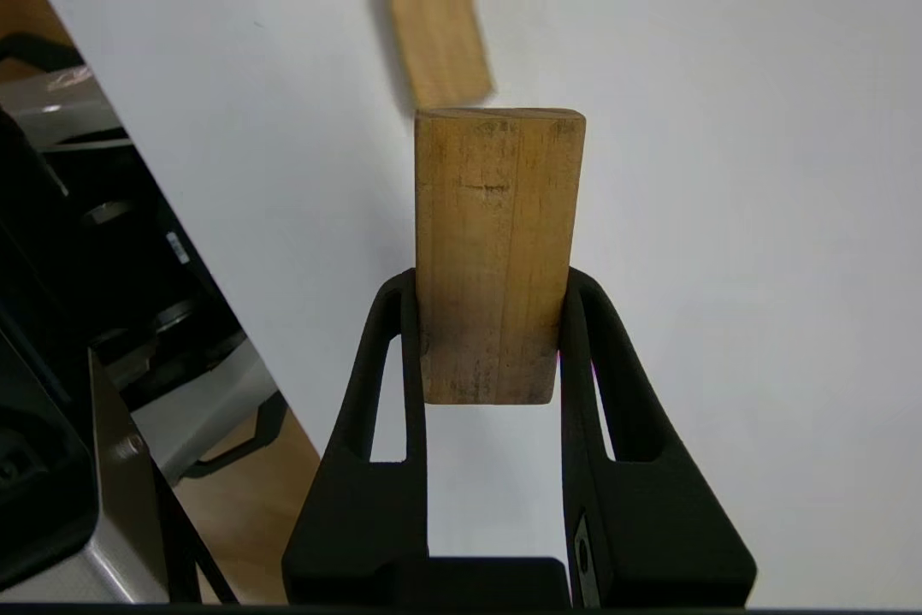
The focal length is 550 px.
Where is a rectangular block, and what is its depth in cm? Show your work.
Location: (496, 248)
Edge pixels: (416, 256), (570, 256)
Size in the image = 570 − 416 = 154 px
Physical size ≈ 3.3 cm
Distance = focal length × physical size / size in the image = 550 × 3.3 / 154 = 11.8 cm
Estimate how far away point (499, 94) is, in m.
0.26
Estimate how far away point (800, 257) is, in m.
0.29
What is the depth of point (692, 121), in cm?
27.2
